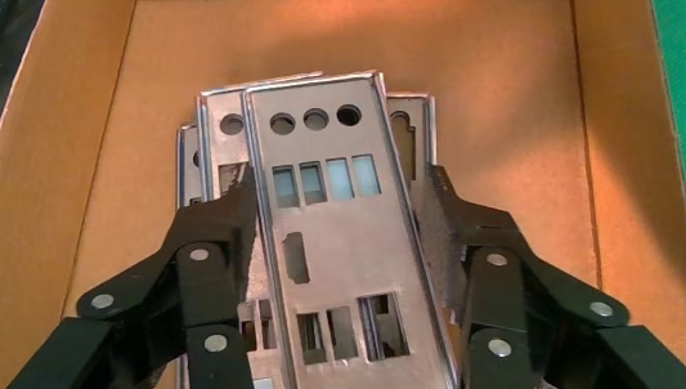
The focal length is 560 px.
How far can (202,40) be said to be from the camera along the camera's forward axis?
0.736 feet

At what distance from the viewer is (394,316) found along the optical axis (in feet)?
0.536

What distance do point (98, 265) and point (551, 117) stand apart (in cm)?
17.1

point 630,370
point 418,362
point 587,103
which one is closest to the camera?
point 630,370

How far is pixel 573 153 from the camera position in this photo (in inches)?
7.73

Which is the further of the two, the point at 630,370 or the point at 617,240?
the point at 617,240

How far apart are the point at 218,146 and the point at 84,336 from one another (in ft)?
0.343

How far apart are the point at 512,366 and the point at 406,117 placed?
0.398 feet

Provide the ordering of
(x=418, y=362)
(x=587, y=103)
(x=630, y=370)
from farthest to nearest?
(x=587, y=103)
(x=418, y=362)
(x=630, y=370)

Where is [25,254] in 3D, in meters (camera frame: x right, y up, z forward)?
(-0.102, -0.019, 0.173)

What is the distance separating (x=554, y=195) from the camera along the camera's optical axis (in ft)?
0.631

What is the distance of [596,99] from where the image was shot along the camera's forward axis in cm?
19.3

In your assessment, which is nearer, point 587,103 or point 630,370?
point 630,370

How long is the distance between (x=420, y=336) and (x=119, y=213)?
119mm

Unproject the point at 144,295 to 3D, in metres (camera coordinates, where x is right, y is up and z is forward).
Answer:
(-0.039, -0.020, 0.108)

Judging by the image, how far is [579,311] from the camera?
11.0 cm

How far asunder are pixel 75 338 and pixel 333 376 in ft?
0.259

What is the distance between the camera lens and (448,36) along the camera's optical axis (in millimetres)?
216

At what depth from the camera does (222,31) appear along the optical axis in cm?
22.5

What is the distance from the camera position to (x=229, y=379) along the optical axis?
0.292 feet

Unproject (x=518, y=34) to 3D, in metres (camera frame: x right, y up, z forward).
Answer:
(0.066, 0.061, 0.213)

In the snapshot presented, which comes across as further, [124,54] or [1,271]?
[124,54]

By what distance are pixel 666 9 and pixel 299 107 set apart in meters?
0.140
